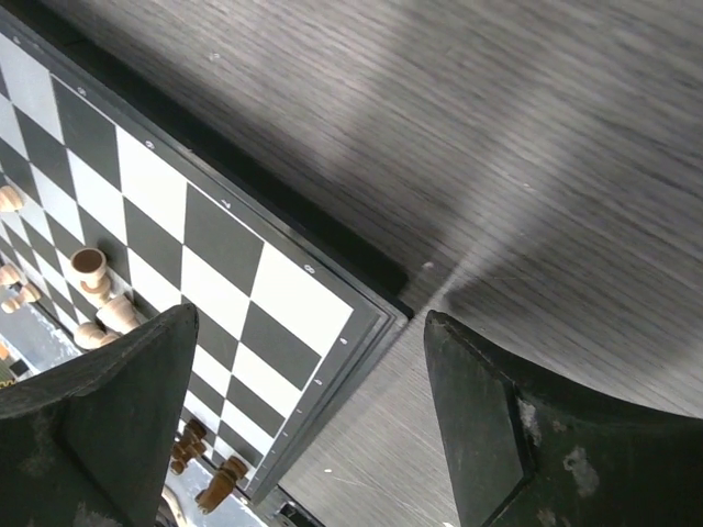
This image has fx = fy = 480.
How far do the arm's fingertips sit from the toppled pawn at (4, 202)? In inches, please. About 8.9 inches
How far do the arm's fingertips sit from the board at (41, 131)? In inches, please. About 6.0 inches
